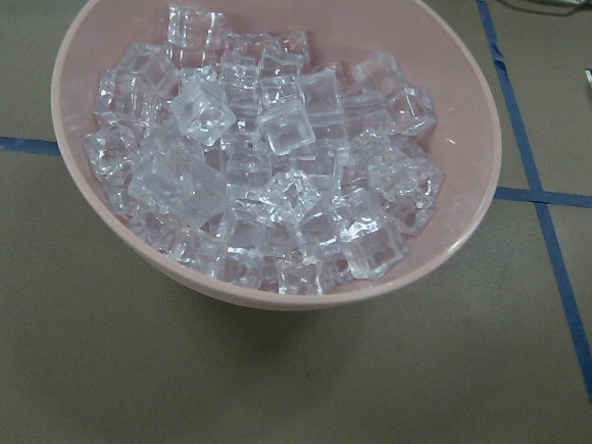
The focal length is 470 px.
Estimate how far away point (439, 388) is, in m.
0.262
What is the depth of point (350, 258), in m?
0.225
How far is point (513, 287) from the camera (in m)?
0.298
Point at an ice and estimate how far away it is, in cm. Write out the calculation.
Pixel: (284, 125)
Endpoints: (276, 106), (295, 148)
Size in the image = √((295 − 276)² + (148 − 106)²) = 46 px
Actual size ≈ 2.5 cm
Depth = focal length × actual size ÷ size in the image = 470 × 2.5 ÷ 46 = 25.5 cm
